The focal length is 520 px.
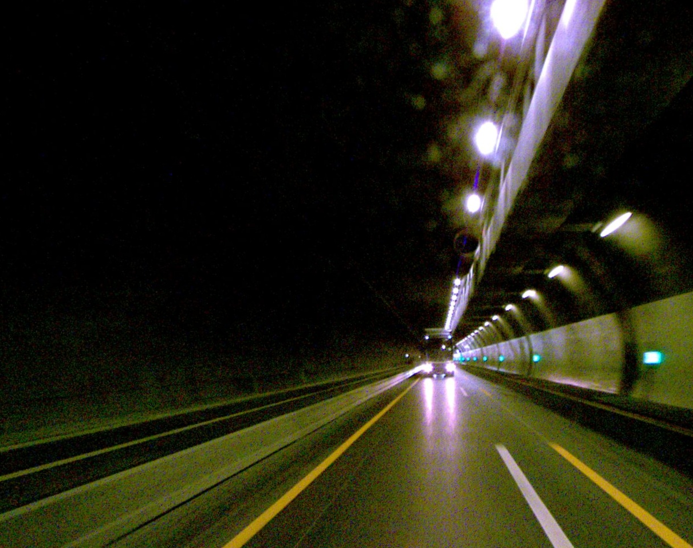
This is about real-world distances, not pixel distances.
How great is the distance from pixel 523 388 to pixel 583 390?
161 inches

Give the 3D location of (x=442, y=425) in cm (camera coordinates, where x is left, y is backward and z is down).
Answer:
(-237, -1221, 368)

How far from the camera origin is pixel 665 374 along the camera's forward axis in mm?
13471

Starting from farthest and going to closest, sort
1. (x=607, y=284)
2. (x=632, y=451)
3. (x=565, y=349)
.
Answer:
1. (x=565, y=349)
2. (x=607, y=284)
3. (x=632, y=451)

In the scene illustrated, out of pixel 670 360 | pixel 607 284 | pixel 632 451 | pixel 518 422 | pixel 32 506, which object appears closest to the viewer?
pixel 32 506

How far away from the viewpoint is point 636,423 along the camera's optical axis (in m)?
11.0

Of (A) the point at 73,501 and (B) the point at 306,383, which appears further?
(B) the point at 306,383

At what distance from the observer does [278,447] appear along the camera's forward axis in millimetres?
9096

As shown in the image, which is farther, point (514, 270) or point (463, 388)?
point (463, 388)

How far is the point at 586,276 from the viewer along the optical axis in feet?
59.9

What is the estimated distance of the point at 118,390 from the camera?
17551 mm

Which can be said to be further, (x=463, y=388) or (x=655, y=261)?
(x=463, y=388)

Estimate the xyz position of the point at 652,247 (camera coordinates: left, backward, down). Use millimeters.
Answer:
(-7865, -12528, -756)

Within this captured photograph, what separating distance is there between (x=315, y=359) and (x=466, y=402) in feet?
82.7

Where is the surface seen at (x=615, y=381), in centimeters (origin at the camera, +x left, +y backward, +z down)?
(-998, -1754, 383)

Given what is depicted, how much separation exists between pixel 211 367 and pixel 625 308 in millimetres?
17399

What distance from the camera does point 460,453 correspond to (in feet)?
27.8

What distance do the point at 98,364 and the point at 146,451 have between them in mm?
7210

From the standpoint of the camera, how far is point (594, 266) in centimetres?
1700

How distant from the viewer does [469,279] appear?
33.6 m

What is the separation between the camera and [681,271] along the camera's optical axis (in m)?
11.7

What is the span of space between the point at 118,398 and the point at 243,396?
8.15 meters

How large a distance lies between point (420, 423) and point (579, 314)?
12540mm
